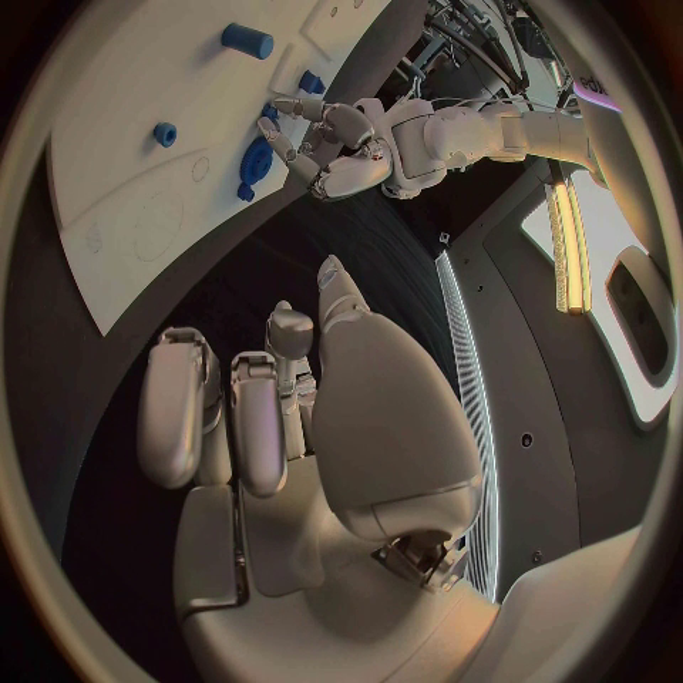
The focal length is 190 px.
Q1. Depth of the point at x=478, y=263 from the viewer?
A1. approximately 203.9 centimetres

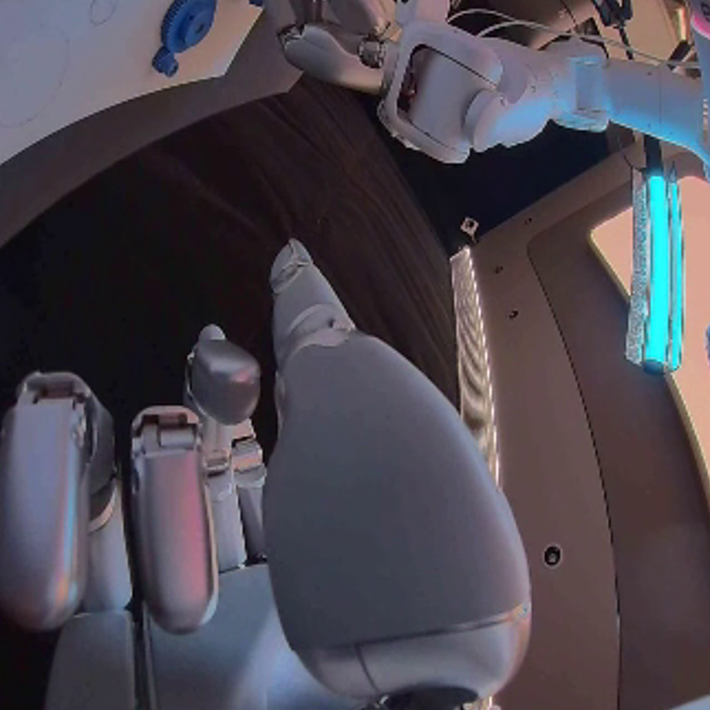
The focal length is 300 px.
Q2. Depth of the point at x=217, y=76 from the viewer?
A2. approximately 32.0 centimetres

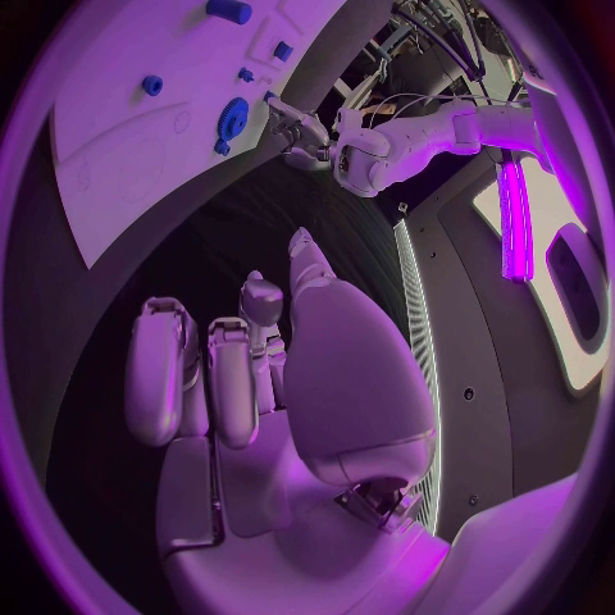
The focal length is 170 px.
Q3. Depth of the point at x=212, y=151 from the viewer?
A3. approximately 21.3 centimetres

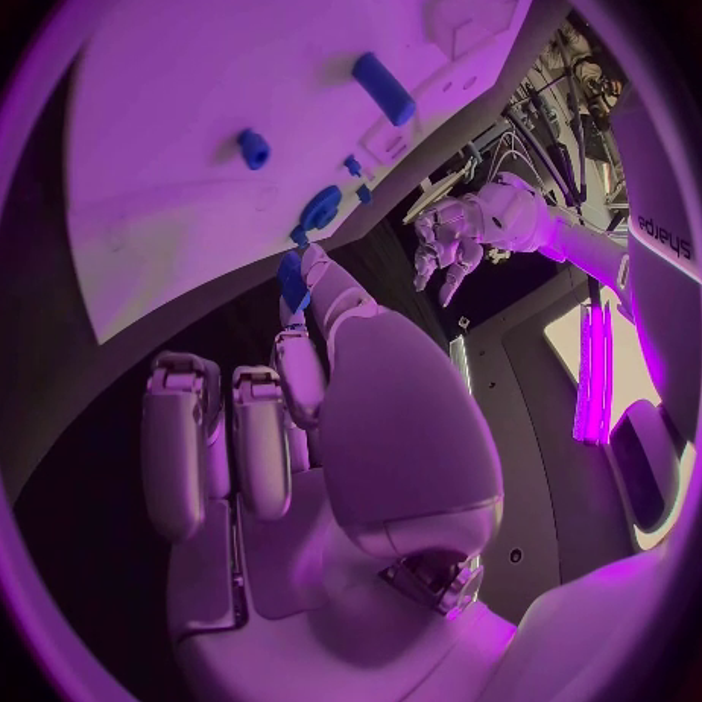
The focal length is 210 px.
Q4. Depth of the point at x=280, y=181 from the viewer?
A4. approximately 13.6 centimetres

